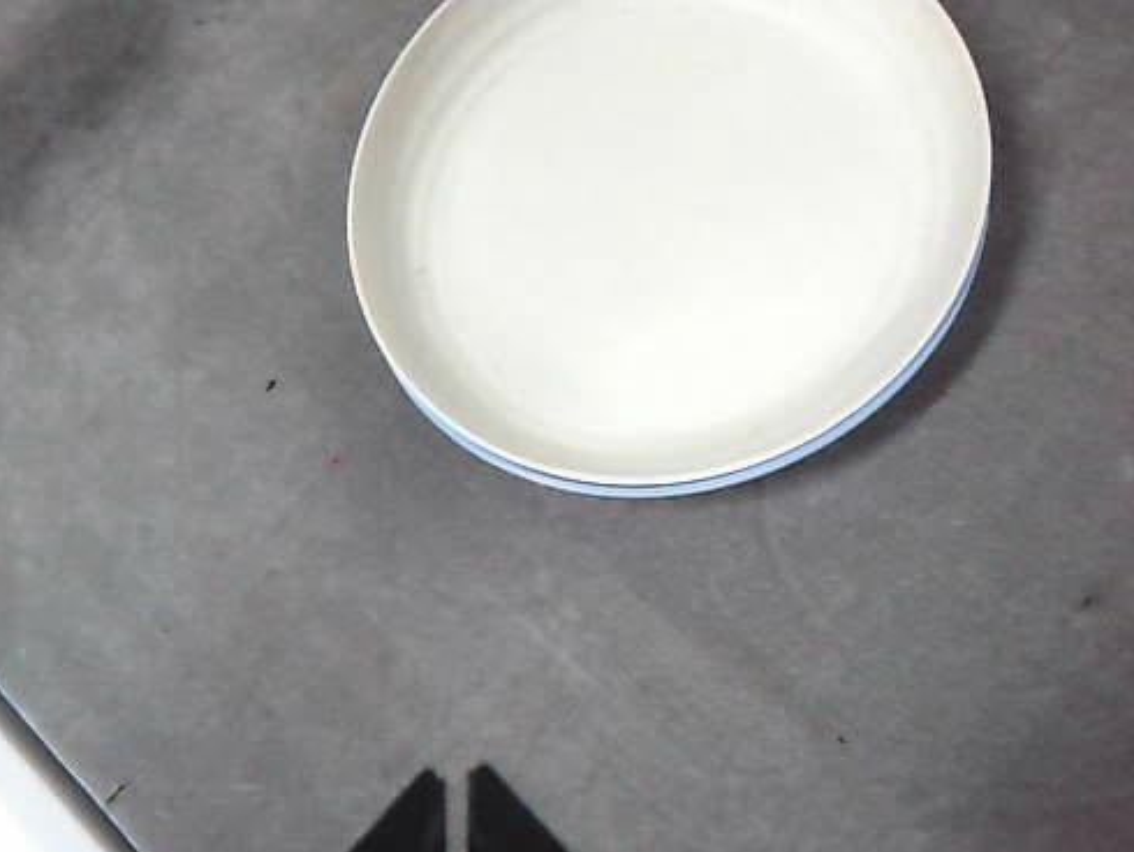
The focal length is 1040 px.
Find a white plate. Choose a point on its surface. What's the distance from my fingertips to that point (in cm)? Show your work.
Where the fingertips would meet: pixel (459, 803), depth ≈ 12.3 cm
White plate: pixel (669, 228), depth ≈ 35.7 cm
Forward = object depth − fingertip depth = 35.7 − 12.3 = 23.4 cm
Right of the fingertips ≈ 7.4 cm
Down from the fingertips ≈ -14.0 cm
Distance = √(forward² + right² + down²) = √(23.4² + 7.4² + (-14.0)²) = 28.3 cm
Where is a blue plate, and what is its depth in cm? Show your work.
Position in the image: (651, 491)
Opposite edges: (348, 248), (984, 248)
Size in the image = 984 − 348 = 636 px
Physical size ≈ 19.9 cm
Depth = focal length × physical size / size in the image = 1040 × 19.9 / 636 = 32.5 cm
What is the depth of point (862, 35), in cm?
34.2
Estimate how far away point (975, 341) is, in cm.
32.6
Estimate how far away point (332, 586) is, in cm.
36.4
